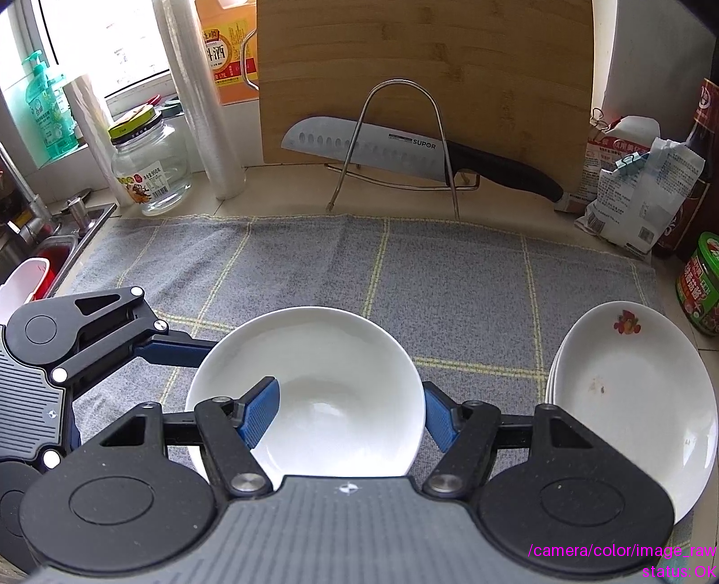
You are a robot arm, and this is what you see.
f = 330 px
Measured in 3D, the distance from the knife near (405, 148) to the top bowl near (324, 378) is 246 millimeters.
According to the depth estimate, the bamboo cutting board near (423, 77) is 259 millimeters from the camera.
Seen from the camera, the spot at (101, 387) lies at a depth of 252 millimeters.
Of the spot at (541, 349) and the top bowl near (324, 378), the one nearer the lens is the top bowl near (324, 378).
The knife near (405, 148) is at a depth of 299 millimeters.
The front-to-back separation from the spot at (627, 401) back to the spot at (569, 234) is 133 millimeters.
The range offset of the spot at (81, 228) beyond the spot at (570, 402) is 248 millimeters.
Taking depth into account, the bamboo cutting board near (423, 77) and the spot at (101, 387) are 430 millimeters apart.
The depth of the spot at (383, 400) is 143 millimeters.
